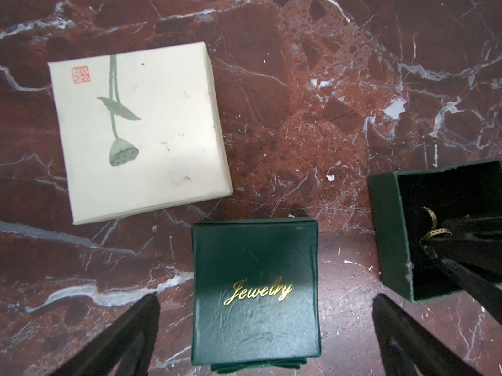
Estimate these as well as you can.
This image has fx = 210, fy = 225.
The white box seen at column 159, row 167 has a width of 0.087 metres.
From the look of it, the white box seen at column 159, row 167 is 0.121 metres from the camera.
